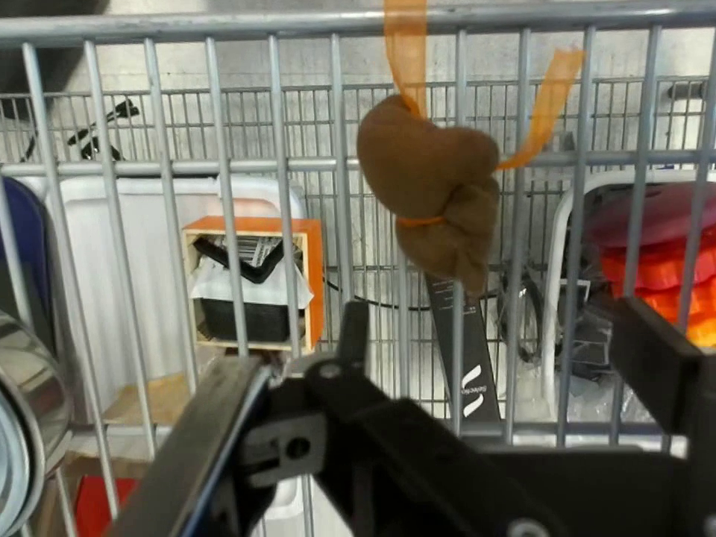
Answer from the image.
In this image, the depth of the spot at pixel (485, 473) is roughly 3.1 in.
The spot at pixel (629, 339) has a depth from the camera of 6.2 in.
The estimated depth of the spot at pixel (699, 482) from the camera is 2.9 in.
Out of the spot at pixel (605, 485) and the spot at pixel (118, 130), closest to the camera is the spot at pixel (605, 485).
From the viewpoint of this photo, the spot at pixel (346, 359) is 5.1 in away.
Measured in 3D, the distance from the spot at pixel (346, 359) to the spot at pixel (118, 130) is 35.8 in.
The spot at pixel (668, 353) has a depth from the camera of 5.2 in.
